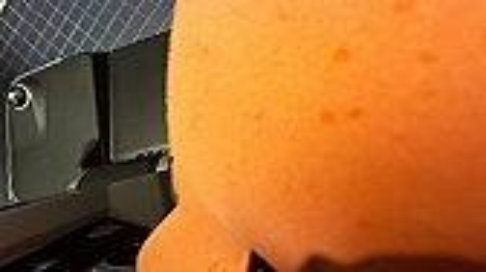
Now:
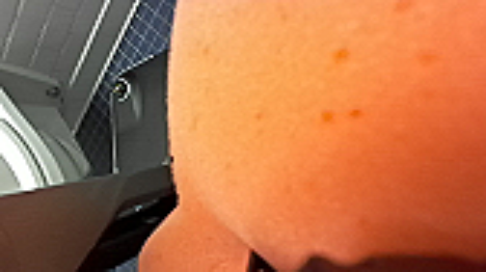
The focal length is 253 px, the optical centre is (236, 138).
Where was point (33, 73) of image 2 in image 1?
out of view
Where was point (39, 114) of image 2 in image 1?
out of view
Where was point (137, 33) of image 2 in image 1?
out of view
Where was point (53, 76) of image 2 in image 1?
out of view
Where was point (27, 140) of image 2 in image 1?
out of view
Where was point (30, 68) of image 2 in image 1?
out of view
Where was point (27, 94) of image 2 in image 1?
out of view
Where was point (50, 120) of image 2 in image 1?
out of view
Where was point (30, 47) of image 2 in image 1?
out of view
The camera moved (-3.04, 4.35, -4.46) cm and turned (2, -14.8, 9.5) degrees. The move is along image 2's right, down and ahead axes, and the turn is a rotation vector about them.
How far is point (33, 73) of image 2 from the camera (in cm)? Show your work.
Match in image 1: out of view, so can't triangulate
Estimated depth ≈ 96.4 cm
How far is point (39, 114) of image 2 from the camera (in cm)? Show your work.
Match in image 1: out of view, so can't triangulate
Estimated depth ≈ 101.2 cm
